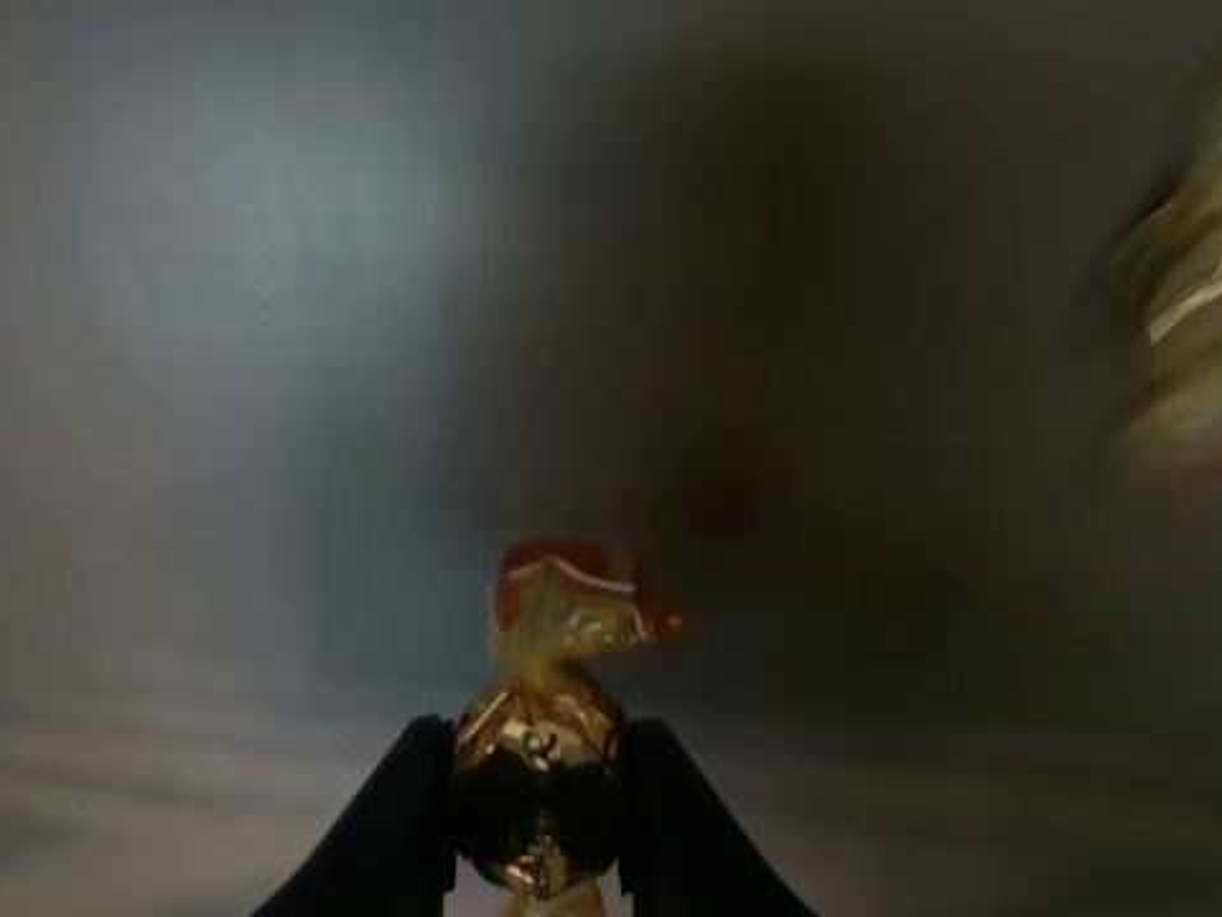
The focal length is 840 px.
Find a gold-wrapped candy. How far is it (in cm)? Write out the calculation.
Pixel: (535, 750)
Edge pixels: (470, 708), (615, 745)
Apparent size = sqrt((615 - 470)**2 + (745 - 708)**2) = 150 px
True size ~ 1.5 cm
Depth = focal length * true size / apparent size = 840 * 1.5 / 150 = 8.4 cm
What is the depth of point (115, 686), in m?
0.130
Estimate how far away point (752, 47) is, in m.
0.103
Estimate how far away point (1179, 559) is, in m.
0.119
